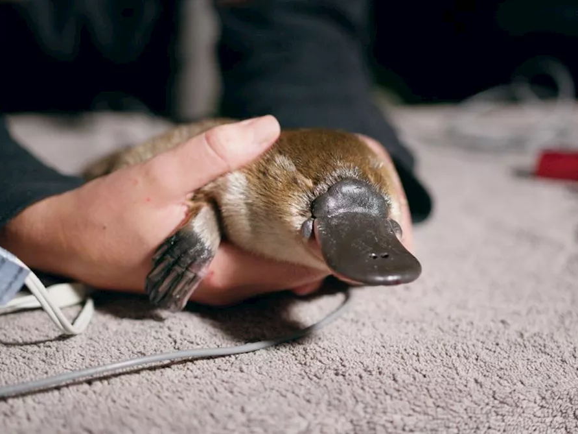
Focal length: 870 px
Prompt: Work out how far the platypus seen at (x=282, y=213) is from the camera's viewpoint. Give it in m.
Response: Around 0.401 meters.

